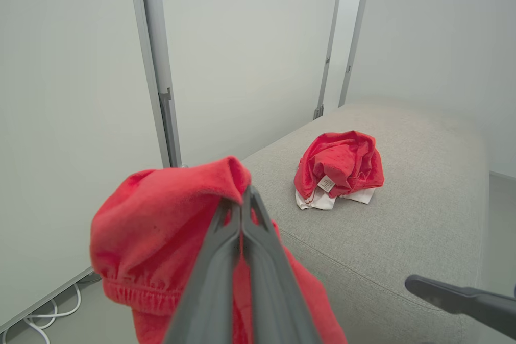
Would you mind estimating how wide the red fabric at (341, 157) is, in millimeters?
That'd be about 157 mm.
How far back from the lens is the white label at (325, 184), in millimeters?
The camera is 466 mm from the white label at (325, 184).
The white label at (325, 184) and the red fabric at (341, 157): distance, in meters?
It's about 0.060 m.
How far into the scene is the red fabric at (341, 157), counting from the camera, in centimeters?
About 43.5 cm.
